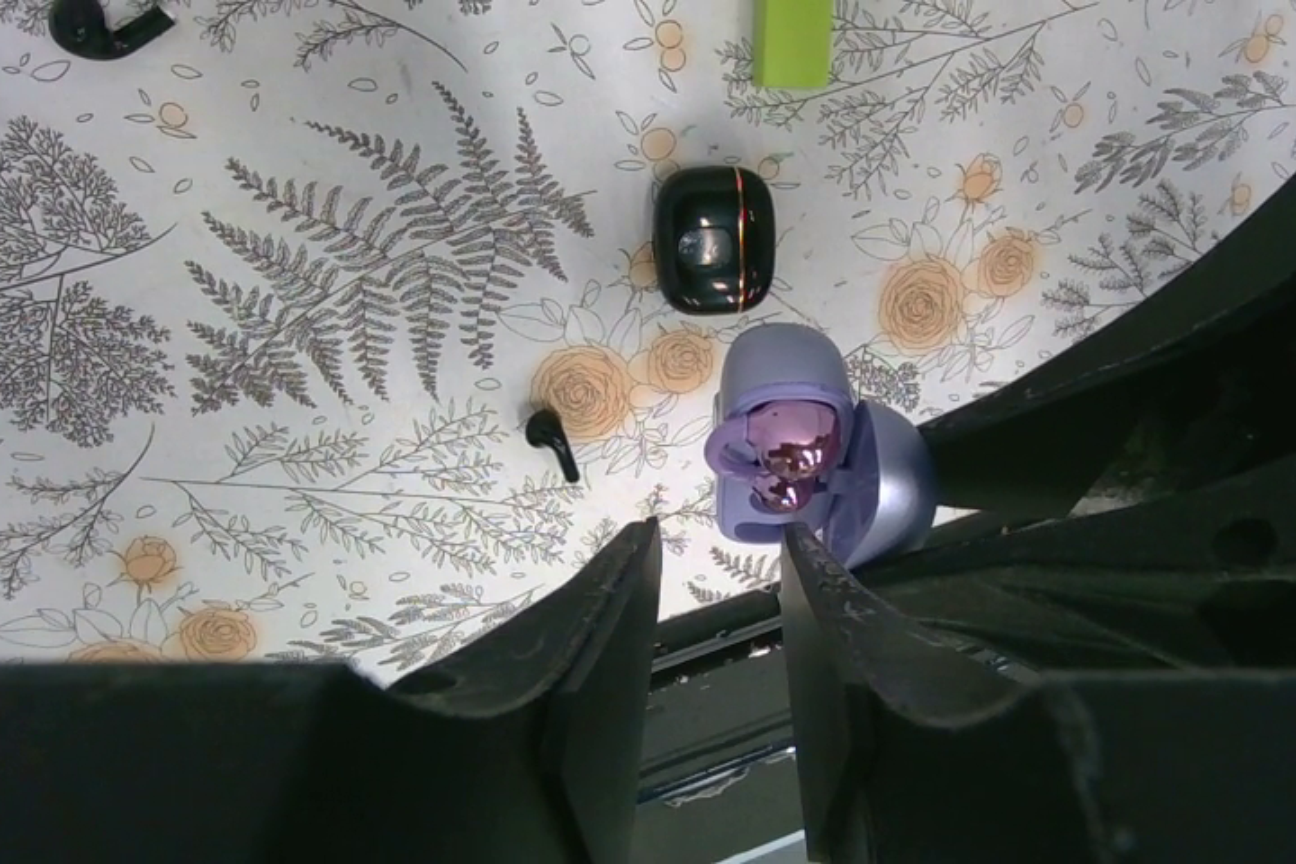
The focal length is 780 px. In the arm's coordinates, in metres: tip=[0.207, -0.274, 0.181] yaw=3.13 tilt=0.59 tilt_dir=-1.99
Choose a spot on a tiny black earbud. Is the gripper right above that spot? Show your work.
Tiny black earbud: at (76, 44)
Spot straight below the gripper: (611, 349)
Gap right in the picture ≈ -0.153 m
Gap up in the picture ≈ 0.101 m
Picture right, in the arm's axes = (cos(yaw), sin(yaw)) = (cos(3.13), sin(3.13)) = (-1.000, 0.012)
Picture up, in the arm's axes = (-sin(yaw), cos(yaw)) = (-0.012, -1.000)
Move = gap right × picture right + gap up × picture up = -0.153 × (-1.000, 0.012) + 0.101 × (-0.012, -1.000) = (0.152, -0.103) m
New position = tip + move = (0.207, -0.274) + (0.152, -0.103) = (0.359, -0.377) m
Length of the move = √(0.152² + (-0.103)²) = 0.184 m
Lined up (within 0.02 m)? 0.184 ≥ 0.02, so no
